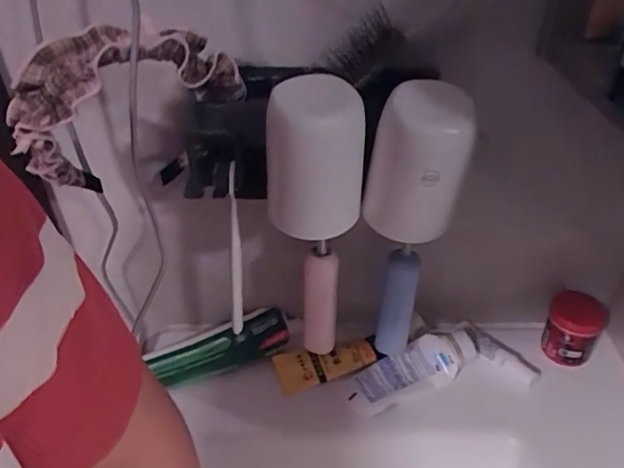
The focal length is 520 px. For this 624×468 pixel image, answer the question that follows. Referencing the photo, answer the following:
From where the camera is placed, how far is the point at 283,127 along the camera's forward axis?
318 millimetres

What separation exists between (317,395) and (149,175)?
0.895 feet

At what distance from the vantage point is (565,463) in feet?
1.51

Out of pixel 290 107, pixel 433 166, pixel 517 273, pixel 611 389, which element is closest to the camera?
pixel 290 107

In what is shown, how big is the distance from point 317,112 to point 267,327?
35.4 centimetres

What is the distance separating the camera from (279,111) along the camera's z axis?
318 millimetres

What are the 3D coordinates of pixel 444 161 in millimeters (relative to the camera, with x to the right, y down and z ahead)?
(87, -48, 340)

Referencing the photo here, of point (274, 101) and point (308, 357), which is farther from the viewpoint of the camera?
point (308, 357)

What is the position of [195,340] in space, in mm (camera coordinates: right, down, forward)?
(-130, 119, 578)

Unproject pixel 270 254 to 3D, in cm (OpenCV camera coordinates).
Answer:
(-4.5, 2.2, 55.5)

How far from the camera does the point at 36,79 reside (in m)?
0.32

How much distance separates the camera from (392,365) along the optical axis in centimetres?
53.0

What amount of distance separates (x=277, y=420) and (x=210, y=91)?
1.043ft

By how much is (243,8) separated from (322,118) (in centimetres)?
17.6

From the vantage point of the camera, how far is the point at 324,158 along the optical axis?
11.90 inches

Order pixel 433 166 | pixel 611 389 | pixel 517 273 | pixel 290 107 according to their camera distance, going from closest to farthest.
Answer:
1. pixel 290 107
2. pixel 433 166
3. pixel 611 389
4. pixel 517 273

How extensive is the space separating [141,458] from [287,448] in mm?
250

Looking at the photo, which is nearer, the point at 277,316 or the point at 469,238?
the point at 469,238

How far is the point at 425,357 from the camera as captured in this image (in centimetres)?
54.2

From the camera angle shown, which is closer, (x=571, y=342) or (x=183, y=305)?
(x=571, y=342)

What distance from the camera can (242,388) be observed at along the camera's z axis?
1.758ft

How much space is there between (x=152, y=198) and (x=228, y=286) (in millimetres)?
139

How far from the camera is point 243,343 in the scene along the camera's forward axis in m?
0.57
